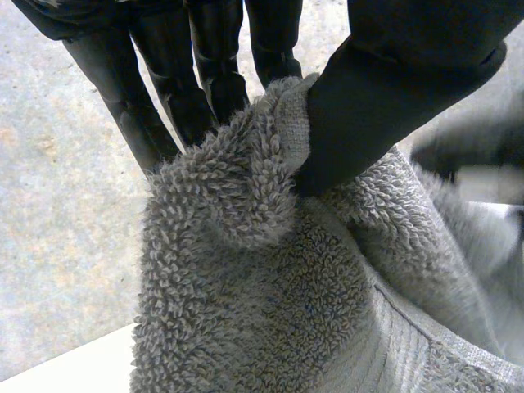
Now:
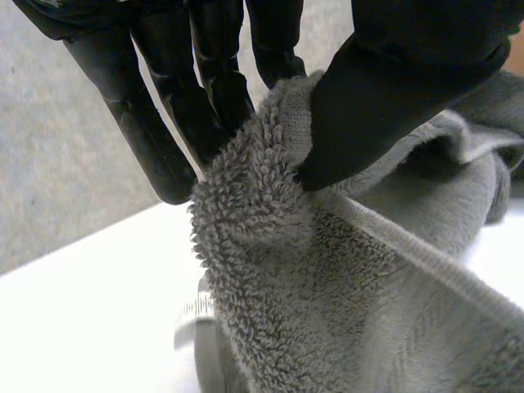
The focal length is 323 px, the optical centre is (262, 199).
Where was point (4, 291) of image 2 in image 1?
[93, 360]
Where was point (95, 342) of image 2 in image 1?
out of view
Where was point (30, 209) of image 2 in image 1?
[119, 285]
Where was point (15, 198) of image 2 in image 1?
[109, 276]
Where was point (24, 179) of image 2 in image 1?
[118, 260]
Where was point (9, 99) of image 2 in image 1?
[116, 195]
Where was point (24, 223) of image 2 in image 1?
[113, 297]
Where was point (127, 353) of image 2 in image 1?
out of view
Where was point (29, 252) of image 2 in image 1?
[114, 323]
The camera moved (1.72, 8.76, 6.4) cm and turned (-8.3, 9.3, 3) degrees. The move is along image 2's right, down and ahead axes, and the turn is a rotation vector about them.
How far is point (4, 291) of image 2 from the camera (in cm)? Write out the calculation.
Match in image 1: (93, 360)
Lens distortion: small
Without the rotation = (93, 360) rotated by (8.3, -9.3, -3) degrees = (42, 328)
Disparity in x = 42 - 4 = 38 px
Pixels from centre = 42 - 262 = -220 px
Depth = (focal length * move right - pixels from centre * move ahead) / disparity = (323 * 1.72 - (-220) * 6.4) / 38 = (555.56 - (-1408)) / 38 = 1963.56 / 38 = 51.7 cm
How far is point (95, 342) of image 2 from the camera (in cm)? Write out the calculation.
Match in image 1: out of view, so can't triangulate
Depth by eye ~ 37.8 cm
